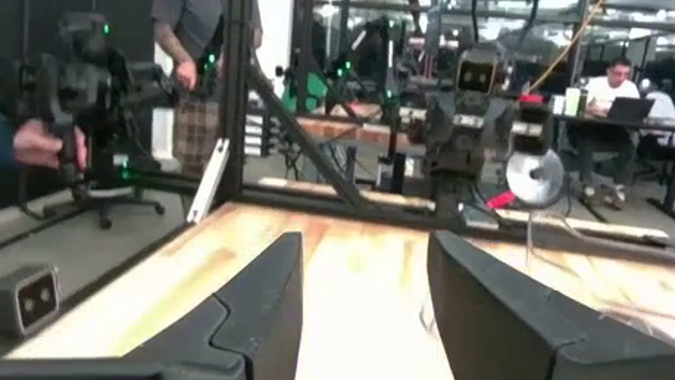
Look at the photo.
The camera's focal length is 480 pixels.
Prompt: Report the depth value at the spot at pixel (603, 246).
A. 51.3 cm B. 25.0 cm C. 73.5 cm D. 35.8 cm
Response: C. 73.5 cm

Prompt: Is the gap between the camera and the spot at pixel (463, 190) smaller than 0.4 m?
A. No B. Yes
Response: A. No

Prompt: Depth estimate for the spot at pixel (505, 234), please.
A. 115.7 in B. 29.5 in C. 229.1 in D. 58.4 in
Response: B. 29.5 in

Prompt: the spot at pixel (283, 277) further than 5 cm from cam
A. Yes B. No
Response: A. Yes

